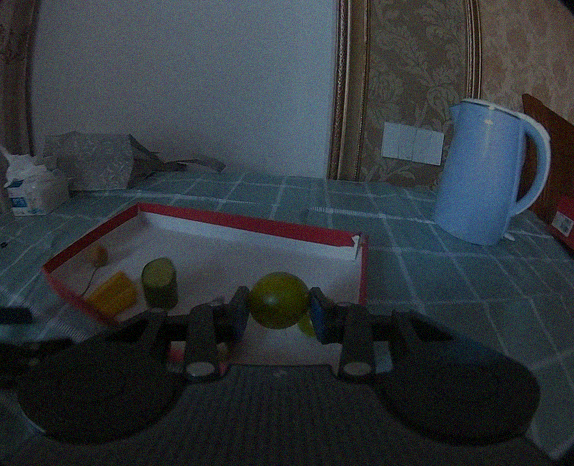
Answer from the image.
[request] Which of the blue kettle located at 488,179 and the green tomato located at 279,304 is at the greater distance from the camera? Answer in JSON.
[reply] {"answer": "blue kettle"}
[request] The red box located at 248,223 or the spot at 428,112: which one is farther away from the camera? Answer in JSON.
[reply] {"answer": "spot at 428,112"}
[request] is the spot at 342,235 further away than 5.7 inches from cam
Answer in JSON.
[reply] {"answer": true}
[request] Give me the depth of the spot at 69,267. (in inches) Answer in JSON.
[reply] {"answer_in": 9.5}
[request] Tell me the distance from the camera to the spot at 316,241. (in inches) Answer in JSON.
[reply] {"answer_in": 12.1}
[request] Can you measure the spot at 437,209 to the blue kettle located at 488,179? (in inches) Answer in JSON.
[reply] {"answer_in": 4.5}
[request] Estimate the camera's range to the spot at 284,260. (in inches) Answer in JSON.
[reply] {"answer_in": 11.8}
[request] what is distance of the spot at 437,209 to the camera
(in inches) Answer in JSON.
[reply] {"answer_in": 16.6}
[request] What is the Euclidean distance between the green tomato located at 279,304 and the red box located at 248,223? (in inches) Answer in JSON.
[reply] {"answer_in": 8.1}
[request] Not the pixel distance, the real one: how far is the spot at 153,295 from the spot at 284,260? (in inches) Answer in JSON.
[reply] {"answer_in": 5.8}
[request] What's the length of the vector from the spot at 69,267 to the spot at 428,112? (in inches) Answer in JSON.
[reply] {"answer_in": 30.6}
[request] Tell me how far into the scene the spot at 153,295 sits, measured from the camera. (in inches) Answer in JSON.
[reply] {"answer_in": 8.3}
